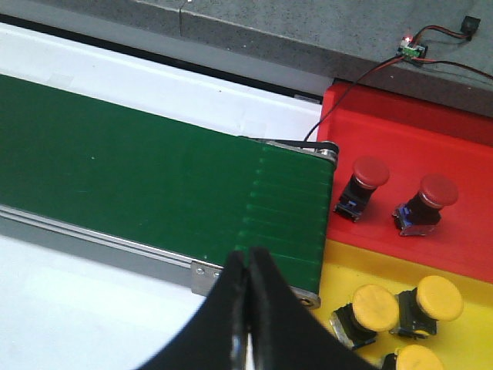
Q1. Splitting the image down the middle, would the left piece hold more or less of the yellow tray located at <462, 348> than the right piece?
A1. Less.

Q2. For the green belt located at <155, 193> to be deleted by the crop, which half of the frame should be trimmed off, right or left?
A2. Left.

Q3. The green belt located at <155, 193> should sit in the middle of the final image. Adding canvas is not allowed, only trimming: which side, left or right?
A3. Right.

